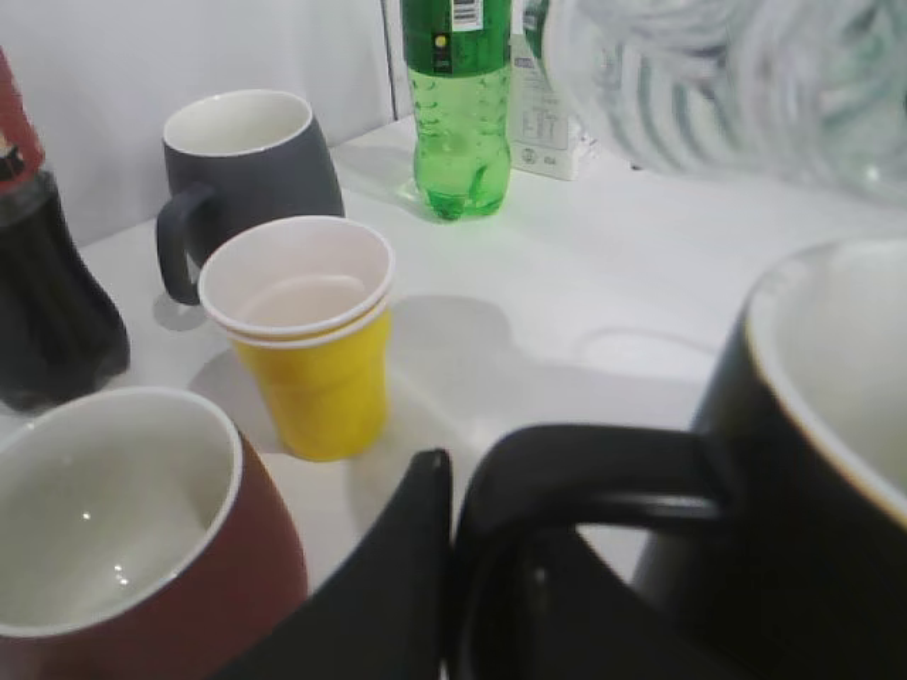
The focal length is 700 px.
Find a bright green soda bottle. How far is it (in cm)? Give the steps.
Pixel: (457, 101)
Edges: (414, 110), (506, 110)
Size in the image = 506 - 414 = 92 px
Physical size: about 5.5 cm
Distance from the camera = focal length * physical size / size in the image = 700 * 5.5 / 92 = 41.8 cm
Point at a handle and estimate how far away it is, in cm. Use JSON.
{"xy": [595, 476], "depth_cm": 8.0}
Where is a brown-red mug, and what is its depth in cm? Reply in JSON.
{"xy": [115, 567], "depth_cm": 23.6}
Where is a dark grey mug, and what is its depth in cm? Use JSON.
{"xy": [240, 163], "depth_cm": 34.8}
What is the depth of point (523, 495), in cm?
8.3
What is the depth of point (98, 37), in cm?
39.5
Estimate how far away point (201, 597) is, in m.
0.173
